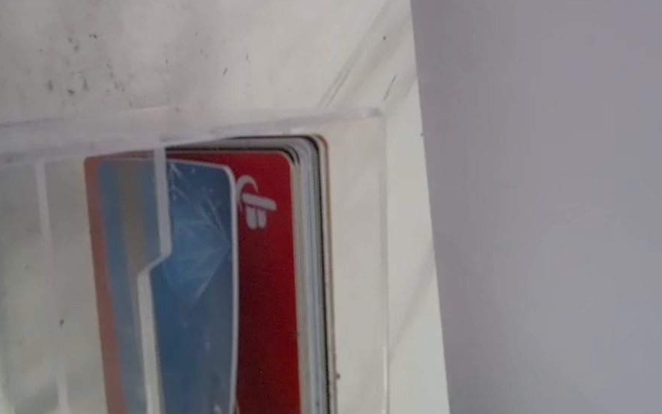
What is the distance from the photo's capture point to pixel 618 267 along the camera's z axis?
1.215 ft

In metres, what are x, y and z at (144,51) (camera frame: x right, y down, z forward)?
(-0.059, -0.045, 0.149)

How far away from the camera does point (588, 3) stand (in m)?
0.316

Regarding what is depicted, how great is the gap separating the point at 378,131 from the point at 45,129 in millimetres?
176

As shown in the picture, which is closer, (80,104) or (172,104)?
(80,104)

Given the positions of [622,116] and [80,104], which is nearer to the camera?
[80,104]

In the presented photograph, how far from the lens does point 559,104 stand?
0.343m

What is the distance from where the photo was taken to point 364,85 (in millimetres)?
255

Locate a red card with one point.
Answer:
[275, 309]

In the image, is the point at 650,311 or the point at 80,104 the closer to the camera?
the point at 80,104

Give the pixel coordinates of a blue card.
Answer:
(197, 284)

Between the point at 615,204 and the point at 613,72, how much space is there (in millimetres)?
76

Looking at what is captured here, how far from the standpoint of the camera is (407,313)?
0.317m

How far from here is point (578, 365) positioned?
41.2 cm

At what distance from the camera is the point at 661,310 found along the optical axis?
371 millimetres

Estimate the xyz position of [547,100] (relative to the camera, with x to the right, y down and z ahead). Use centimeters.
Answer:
(12.7, -6.2, 34.5)

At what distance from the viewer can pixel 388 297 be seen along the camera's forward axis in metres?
0.292

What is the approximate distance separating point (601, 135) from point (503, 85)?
2.34 inches

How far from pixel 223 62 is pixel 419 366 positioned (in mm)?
226
